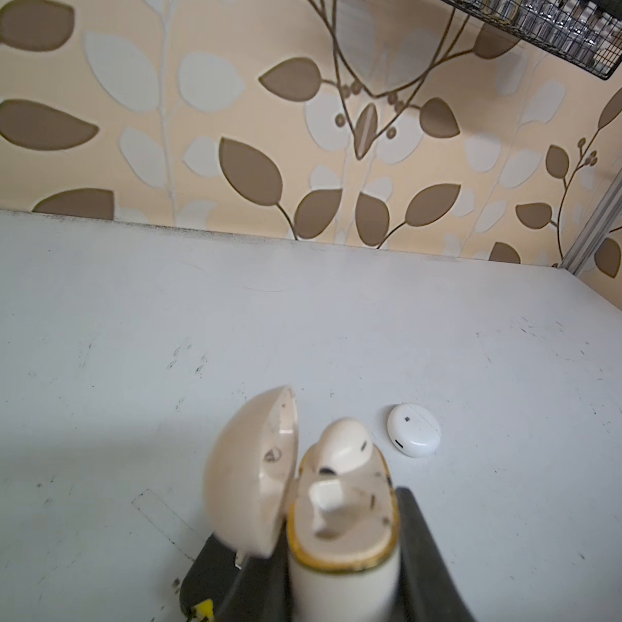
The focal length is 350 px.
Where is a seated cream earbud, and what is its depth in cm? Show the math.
Pixel: (344, 448)
Opposite edges: (331, 424), (351, 470)
Size in the image = √((351 − 331)² + (470 − 424)²) = 50 px
Real size ≈ 1.1 cm
Distance = focal length × real size ÷ size in the image = 350 × 1.1 ÷ 50 = 7.7 cm
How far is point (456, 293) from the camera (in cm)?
58.0
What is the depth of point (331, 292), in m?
0.49
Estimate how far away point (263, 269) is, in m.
0.49
